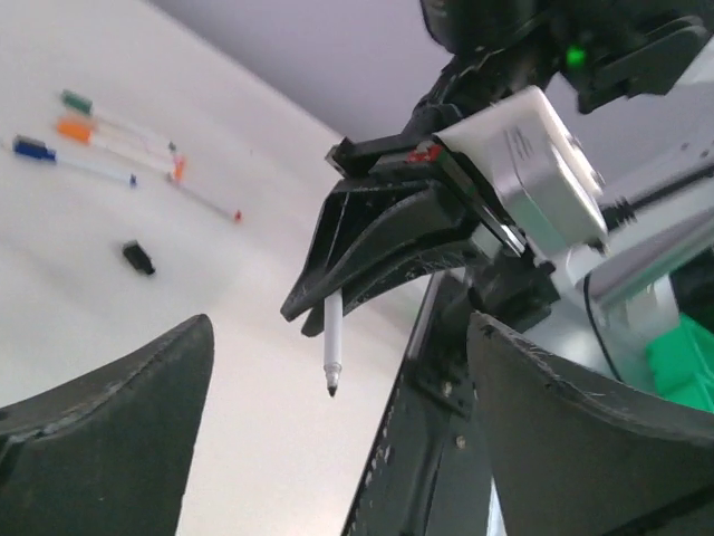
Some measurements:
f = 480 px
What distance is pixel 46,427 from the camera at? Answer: 2.7 in.
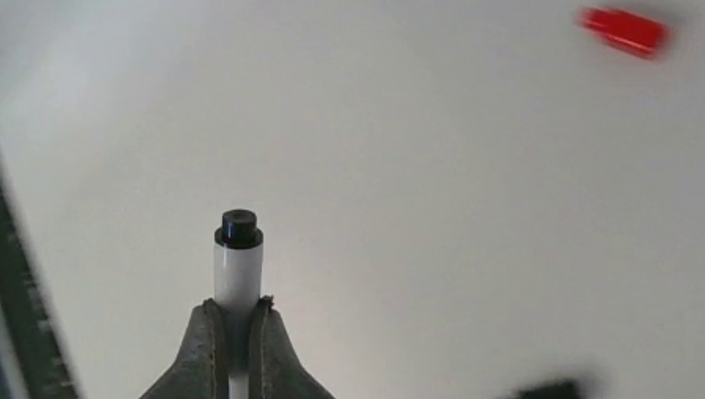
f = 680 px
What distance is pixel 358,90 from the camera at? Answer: 14.8 in.
